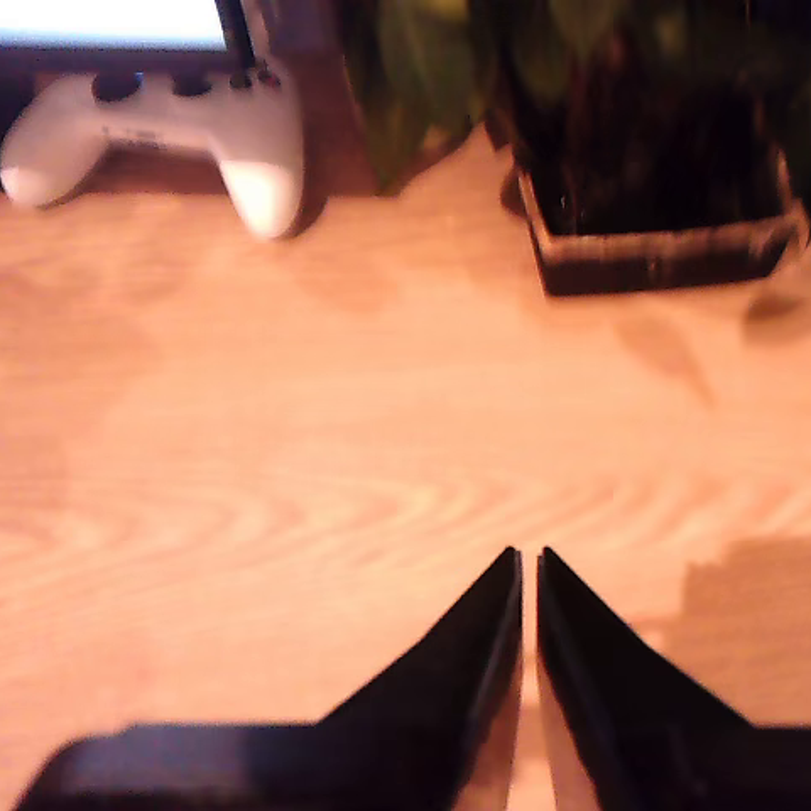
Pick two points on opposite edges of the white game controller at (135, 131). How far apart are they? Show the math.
True size ≈ 15.0 cm
Edges: (21, 115), (302, 155)
Size in the image = √((302 − 21)² + (155 − 115)²) = 284 px
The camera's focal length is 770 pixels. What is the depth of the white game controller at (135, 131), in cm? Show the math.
Depth = focal length × true size ÷ size in the image = 770 × 15.0 ÷ 284 = 40.7 cm
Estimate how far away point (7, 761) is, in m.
0.269
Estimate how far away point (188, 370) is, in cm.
35.9
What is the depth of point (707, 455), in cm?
34.0
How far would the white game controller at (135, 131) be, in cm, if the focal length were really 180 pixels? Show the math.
Depth = focal length × true size ÷ size in the image = 180 × 15.0 ÷ 284 = 9.5 cm
